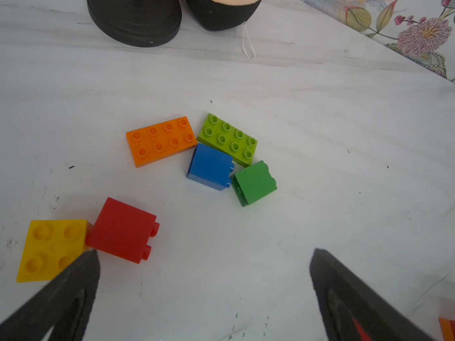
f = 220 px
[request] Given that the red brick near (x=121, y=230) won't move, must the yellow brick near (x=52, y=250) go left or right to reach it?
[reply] right
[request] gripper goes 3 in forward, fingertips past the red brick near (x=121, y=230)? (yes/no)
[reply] Yes.
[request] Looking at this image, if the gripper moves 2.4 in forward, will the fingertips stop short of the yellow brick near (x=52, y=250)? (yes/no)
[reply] No.
